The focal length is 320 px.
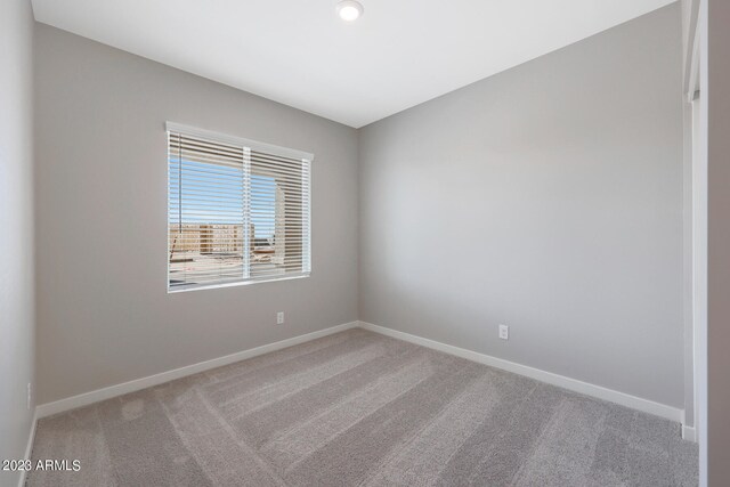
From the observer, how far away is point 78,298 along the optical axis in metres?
2.26

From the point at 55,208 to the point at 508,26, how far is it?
3.36m

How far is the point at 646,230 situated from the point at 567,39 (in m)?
1.51

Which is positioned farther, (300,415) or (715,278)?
(300,415)

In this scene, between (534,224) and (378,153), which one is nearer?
(534,224)

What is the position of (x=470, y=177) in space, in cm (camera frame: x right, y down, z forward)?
(102, -64, 309)

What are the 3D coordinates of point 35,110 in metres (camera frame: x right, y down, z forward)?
(-2.17, -0.88, 2.09)

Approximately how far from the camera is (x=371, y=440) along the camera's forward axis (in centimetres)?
189

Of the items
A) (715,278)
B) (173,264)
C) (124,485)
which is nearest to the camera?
(715,278)

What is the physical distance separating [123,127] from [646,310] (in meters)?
4.01

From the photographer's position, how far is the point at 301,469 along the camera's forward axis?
1.66m

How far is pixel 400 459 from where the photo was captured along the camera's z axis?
68.5 inches

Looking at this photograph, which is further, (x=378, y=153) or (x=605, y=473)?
(x=378, y=153)

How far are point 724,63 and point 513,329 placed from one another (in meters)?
2.37

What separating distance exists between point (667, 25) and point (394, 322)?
11.0 feet

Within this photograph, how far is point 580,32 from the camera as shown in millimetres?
2305

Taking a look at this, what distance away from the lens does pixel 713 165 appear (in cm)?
80

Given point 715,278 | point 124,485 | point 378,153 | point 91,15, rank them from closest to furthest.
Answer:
1. point 715,278
2. point 124,485
3. point 91,15
4. point 378,153

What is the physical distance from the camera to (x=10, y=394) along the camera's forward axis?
1375 millimetres

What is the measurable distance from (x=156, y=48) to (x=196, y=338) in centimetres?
237

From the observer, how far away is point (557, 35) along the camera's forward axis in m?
2.34

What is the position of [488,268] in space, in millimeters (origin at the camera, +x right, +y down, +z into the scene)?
(1154, 234, 2963)

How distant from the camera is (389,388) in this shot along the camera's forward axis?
8.32 ft
